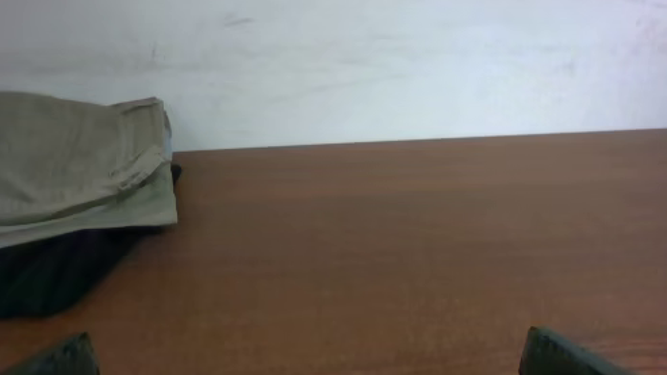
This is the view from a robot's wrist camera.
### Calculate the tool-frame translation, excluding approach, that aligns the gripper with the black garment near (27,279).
230 millimetres to the left, 142 millimetres down

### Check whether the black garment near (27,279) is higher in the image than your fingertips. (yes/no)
yes

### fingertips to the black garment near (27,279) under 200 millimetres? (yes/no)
no

